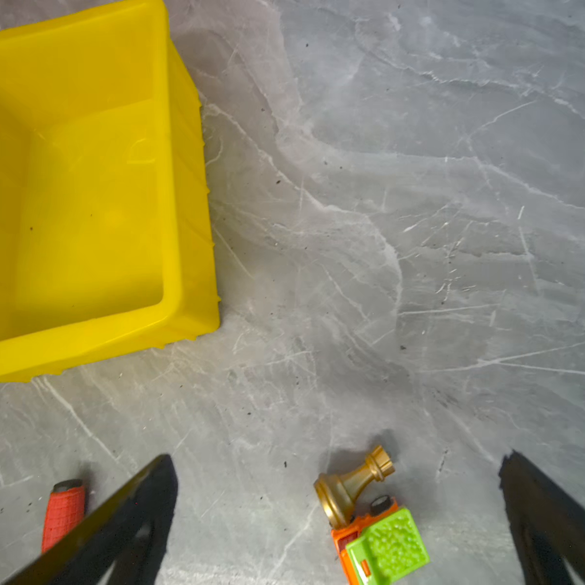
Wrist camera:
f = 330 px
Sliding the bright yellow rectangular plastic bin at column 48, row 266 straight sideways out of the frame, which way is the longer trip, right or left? Right.
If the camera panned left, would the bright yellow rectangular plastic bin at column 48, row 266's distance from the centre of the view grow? No.
